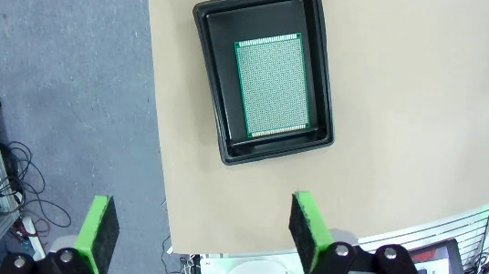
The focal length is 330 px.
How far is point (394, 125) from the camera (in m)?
0.400
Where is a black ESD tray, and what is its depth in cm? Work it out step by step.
Pixel: (275, 13)
Edges: (210, 84), (327, 64)
Span in pixels = √((327 − 210)² + (84 − 64)²) = 119 px
Real span ≈ 13.3 cm
Depth = focal length × real span / span in pixels = 330 × 13.3 / 119 = 36.9 cm
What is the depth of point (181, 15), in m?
0.367
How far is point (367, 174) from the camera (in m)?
0.421
